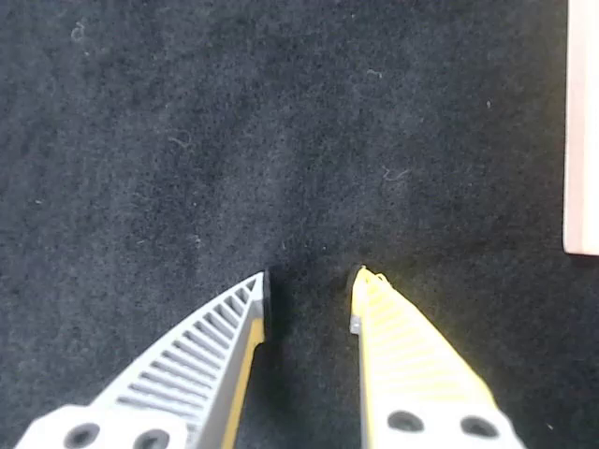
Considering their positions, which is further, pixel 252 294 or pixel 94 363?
pixel 94 363

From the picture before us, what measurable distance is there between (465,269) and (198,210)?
79mm

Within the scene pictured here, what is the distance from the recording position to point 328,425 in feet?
0.405

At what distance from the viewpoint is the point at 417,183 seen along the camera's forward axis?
4.82 inches

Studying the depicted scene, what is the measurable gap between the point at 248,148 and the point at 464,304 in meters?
0.077

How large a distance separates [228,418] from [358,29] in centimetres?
10.7

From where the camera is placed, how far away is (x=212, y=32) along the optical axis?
127 mm

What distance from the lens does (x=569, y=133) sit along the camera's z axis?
0.390 ft

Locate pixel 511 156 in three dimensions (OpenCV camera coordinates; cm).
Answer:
(6.3, -1.8, 12.1)

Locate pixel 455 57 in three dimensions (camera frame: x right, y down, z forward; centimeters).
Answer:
(4.7, -4.6, 12.2)

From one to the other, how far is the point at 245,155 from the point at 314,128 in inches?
0.86

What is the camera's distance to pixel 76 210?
12.9 cm

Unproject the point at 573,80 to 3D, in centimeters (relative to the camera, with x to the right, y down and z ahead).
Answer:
(7.9, -3.9, 11.8)

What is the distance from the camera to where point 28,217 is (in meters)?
0.130

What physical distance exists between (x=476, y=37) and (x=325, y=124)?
4.9cm

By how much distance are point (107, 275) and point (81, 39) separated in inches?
2.82

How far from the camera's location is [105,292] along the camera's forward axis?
12.8cm

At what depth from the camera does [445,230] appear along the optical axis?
122 millimetres

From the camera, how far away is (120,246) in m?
0.127
